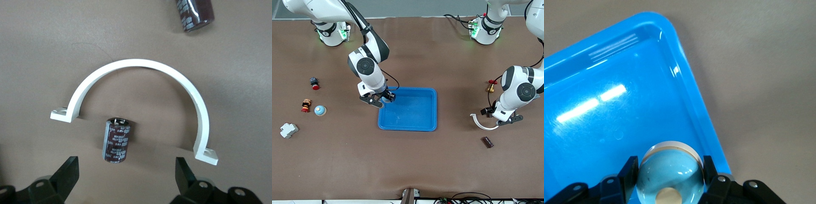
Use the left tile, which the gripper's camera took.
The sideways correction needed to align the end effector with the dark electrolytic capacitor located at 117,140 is 1.2 cm to the left.
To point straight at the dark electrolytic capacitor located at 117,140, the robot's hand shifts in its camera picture up.
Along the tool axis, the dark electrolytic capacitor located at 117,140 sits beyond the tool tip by 2.1 cm.
